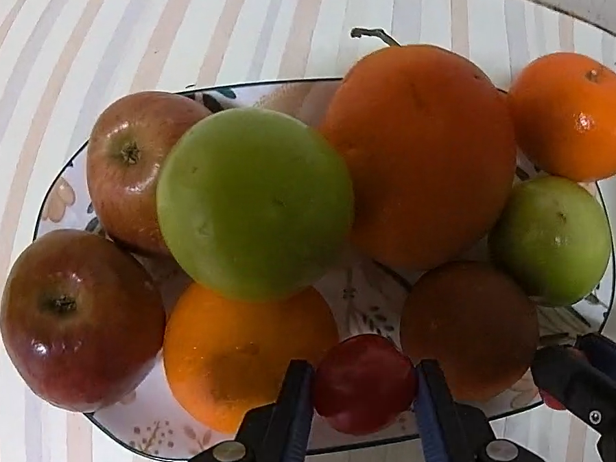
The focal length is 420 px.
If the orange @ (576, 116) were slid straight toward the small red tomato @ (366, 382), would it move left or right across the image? left
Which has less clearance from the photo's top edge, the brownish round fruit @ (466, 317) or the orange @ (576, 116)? the orange
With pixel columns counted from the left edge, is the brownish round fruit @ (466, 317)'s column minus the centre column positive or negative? positive
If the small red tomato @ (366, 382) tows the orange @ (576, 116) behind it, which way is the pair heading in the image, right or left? left
